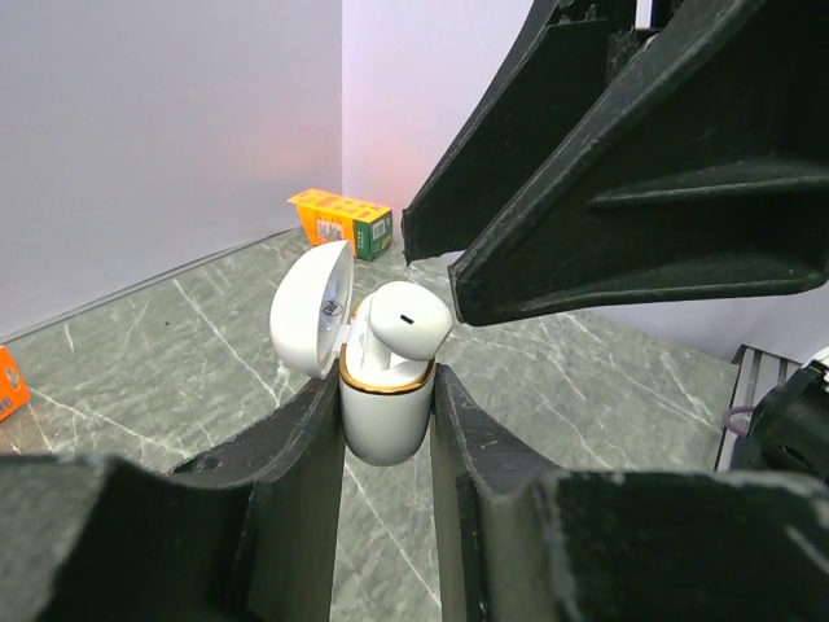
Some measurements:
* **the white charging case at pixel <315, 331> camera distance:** 4.4 in.
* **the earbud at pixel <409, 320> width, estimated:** 0.7 in.
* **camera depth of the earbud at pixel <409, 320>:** 4.1 in.
